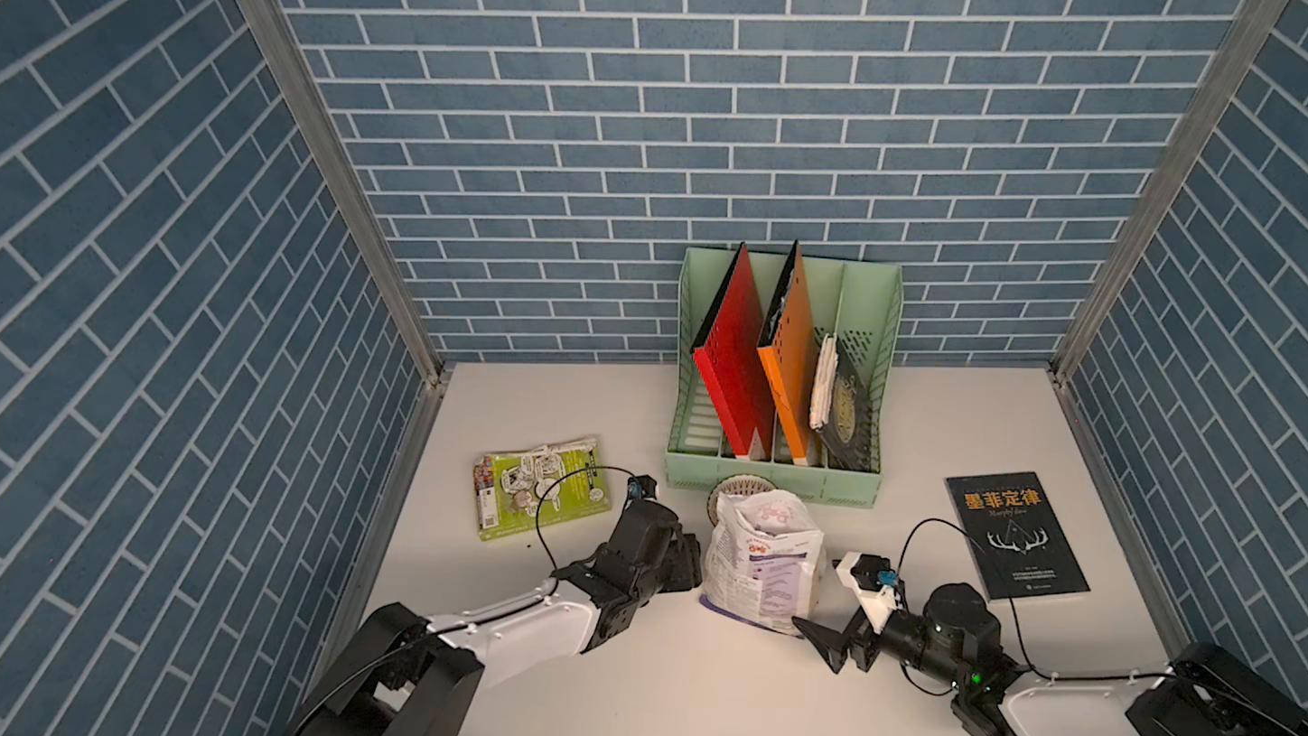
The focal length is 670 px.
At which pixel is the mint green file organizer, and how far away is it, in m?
(861, 299), 1.050 m
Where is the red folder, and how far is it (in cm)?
(733, 366), 86.4 cm
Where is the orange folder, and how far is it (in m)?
(791, 361), 0.935 m
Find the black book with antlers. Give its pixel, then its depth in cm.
(1019, 549), 98.5 cm
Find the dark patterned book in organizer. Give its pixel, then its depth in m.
(849, 441), 0.995 m
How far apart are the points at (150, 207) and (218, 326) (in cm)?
13.8
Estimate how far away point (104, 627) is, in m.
0.603
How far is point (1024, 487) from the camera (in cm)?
105.8
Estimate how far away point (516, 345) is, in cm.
123.9
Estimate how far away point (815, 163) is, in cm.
96.3
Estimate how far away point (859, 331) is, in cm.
109.9
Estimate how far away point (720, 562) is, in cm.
83.7
